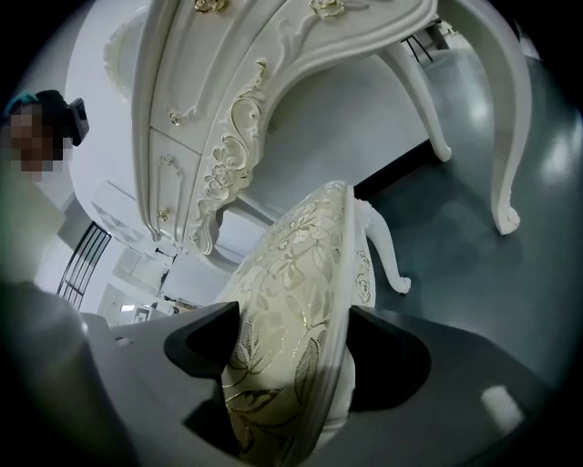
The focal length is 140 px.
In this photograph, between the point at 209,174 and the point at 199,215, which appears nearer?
the point at 209,174

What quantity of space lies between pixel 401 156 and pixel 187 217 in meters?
0.805

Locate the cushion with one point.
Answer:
(296, 265)

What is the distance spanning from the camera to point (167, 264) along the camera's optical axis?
102.6 centimetres

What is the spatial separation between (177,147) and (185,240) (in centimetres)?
28.9

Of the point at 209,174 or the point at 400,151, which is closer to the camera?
the point at 209,174

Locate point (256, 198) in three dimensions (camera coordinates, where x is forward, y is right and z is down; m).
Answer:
(0.766, -0.203, -0.225)

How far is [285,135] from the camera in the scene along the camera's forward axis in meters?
0.470

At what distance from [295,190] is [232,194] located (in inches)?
19.67

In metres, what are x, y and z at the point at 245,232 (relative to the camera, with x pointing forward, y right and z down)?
(1.017, -0.351, -0.039)

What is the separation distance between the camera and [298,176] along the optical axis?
2.044ft

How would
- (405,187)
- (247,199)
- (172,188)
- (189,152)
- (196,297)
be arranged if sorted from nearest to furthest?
(189,152), (172,188), (405,187), (247,199), (196,297)

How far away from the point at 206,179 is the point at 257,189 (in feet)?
1.725

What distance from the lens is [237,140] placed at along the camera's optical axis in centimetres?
15.5

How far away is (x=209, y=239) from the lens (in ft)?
1.172

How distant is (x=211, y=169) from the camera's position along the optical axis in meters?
0.193

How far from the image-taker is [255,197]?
2.494 feet

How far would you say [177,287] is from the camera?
0.918m
